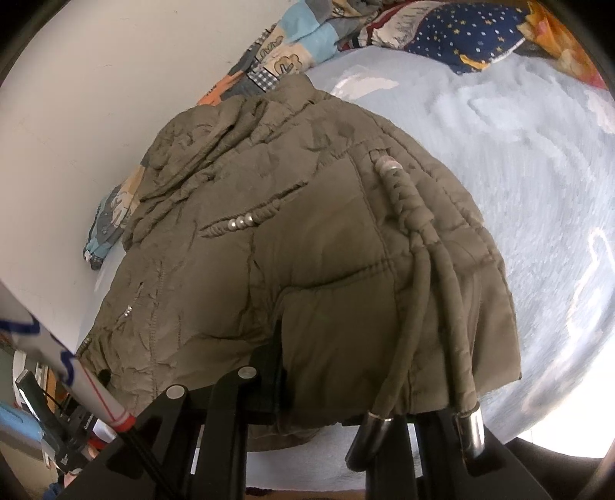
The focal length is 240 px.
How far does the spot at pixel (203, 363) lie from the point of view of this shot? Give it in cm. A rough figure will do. 15 cm.
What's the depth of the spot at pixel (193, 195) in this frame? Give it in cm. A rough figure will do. 31 cm.
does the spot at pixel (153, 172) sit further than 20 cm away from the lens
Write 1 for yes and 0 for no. 1
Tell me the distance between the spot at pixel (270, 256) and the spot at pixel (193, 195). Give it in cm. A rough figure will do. 24 cm.
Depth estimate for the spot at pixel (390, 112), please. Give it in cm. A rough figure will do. 21 cm.
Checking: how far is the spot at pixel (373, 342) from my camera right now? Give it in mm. 70 mm.
